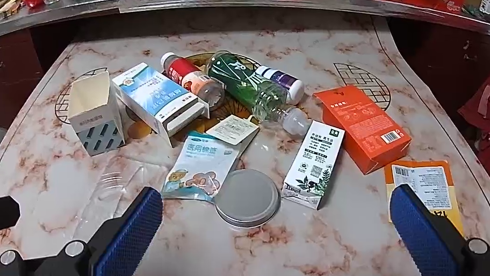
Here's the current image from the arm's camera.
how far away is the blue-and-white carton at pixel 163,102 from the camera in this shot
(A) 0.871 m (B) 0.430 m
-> (B) 0.430 m
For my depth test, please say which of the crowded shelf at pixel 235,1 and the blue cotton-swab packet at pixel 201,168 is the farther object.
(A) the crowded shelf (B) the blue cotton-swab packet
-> (A) the crowded shelf
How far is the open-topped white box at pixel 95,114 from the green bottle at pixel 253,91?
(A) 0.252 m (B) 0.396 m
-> (A) 0.252 m
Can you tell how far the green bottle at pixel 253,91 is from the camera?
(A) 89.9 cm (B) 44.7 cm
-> (B) 44.7 cm
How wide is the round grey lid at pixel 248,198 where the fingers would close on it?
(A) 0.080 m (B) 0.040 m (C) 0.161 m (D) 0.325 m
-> (A) 0.080 m
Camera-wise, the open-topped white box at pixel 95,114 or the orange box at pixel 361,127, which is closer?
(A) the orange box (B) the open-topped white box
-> (B) the open-topped white box
